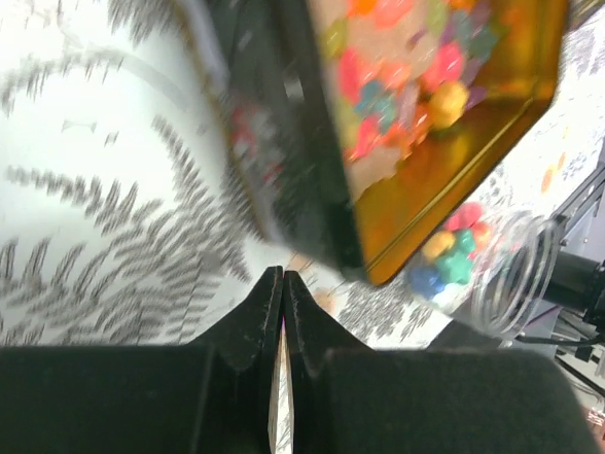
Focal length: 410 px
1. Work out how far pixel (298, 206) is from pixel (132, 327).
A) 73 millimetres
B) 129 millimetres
A
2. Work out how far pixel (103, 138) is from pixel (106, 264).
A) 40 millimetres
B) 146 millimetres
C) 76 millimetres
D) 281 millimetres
A
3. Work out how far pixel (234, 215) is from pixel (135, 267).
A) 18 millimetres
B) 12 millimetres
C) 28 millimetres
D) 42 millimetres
D
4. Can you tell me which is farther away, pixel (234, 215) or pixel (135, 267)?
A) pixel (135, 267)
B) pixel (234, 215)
B
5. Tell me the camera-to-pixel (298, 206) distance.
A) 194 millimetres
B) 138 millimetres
B
